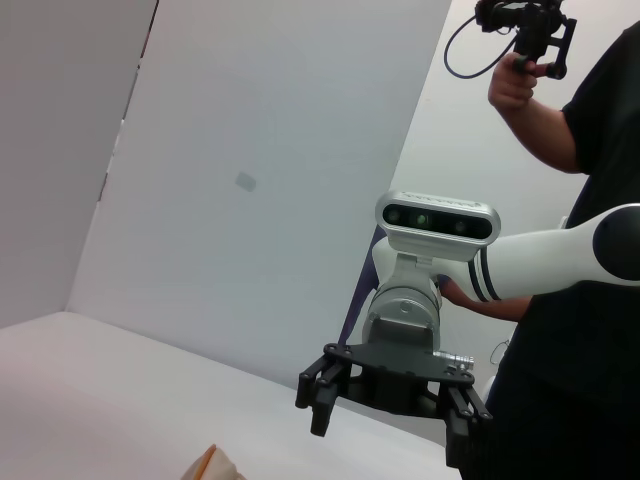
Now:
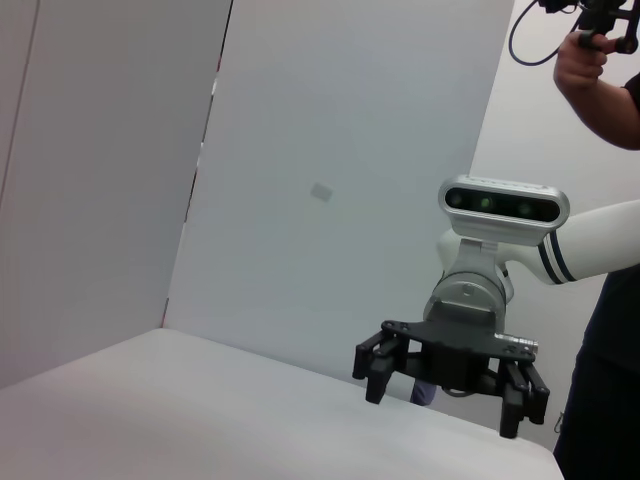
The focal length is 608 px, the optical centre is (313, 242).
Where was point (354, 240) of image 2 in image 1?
[276, 233]
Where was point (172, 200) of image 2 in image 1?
[85, 178]
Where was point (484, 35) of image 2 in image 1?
[417, 38]
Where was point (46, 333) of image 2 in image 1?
out of view
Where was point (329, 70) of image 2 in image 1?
[261, 58]
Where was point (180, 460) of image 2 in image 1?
[68, 452]
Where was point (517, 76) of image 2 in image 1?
[449, 87]
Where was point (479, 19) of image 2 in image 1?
[413, 22]
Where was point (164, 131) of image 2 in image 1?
[80, 103]
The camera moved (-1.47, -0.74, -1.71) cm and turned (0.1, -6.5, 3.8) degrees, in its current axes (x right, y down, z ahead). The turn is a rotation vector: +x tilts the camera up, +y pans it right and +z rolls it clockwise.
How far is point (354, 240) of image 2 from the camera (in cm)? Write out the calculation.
In image 1: (276, 233)
Lens distortion: small
With the camera's turn undone = (276, 233) rotated by (-0.1, 6.5, -3.8) degrees = (345, 234)
Parallax in x = 345 - 354 = -9 px, too small to triangulate
Depth ≈ 92.3 cm
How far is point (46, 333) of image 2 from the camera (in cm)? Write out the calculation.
In image 1: out of view, so can't triangulate
Depth ≈ 68.4 cm
